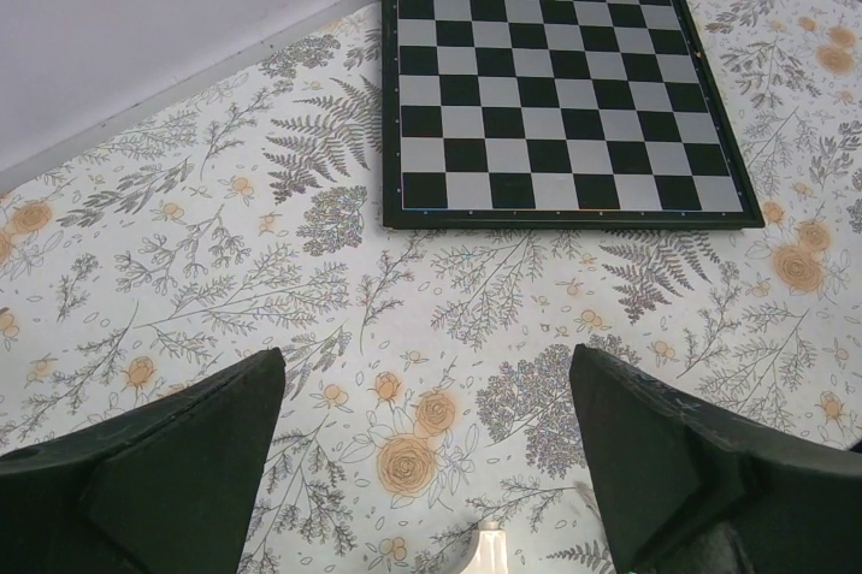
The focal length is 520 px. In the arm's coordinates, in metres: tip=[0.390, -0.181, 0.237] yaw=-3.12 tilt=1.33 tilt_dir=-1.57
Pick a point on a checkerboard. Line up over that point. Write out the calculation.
Checkerboard: pixel (555, 126)
Spot straight below the gripper: (405, 467)
Offset right in the picture: about 0.123 m
Offset up in the picture: about 0.282 m
Picture right, in the arm's axes = (cos(yaw), sin(yaw)) = (cos(-3.12), sin(-3.12)) = (-1.000, -0.022)
Picture up, in the arm's axes = (-sin(yaw), cos(yaw)) = (0.022, -1.000)
Move = offset right * picture right + offset up * picture up = 0.123 * (-1.000, -0.022) + 0.282 * (0.022, -1.000) = (-0.117, -0.285) m
New position = tip + move = (0.390, -0.181) + (-0.117, -0.285) = (0.273, -0.466) m
Length of the move = sqrt((-0.117)^2 + (-0.285)^2) = 0.308 m
Already lined up (within 0.02 m)? 0.308 >= 0.02, so no
